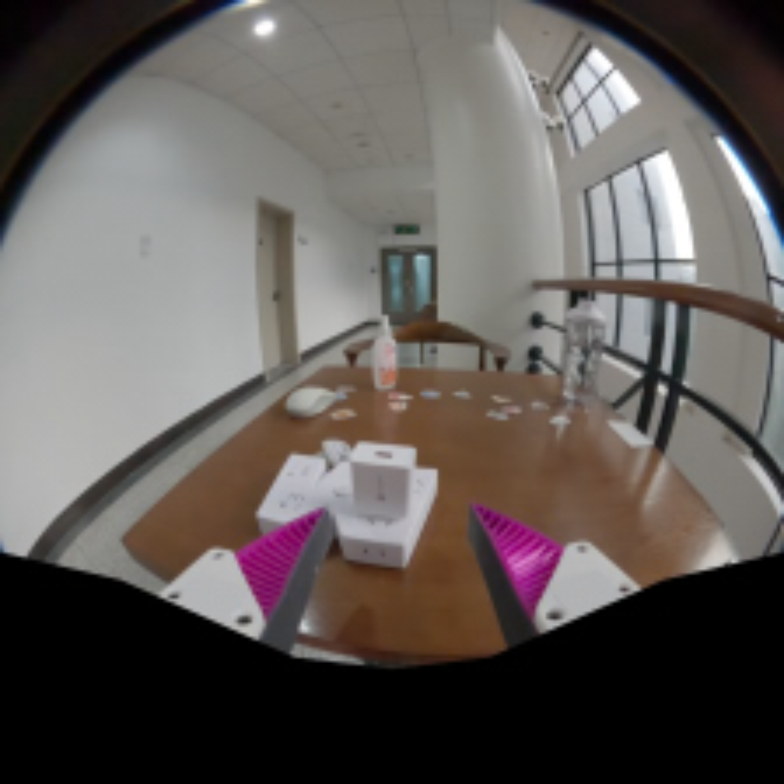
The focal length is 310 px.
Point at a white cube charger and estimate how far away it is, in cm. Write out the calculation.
Pixel: (383, 470)
Edge pixels: (355, 479), (411, 479)
Size in the image = 411 - 355 = 56 px
Physical size ≈ 4.0 cm
Depth = focal length * physical size / size in the image = 310 * 4.0 / 56 = 22.1 cm
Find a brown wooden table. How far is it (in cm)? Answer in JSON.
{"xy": [421, 603], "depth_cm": 17.4}
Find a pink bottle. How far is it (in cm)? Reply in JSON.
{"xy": [386, 362], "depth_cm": 59.4}
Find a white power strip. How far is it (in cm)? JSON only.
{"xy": [355, 523], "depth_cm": 22.0}
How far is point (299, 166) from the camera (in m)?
3.344
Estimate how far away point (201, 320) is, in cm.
216.8
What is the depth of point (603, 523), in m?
0.227
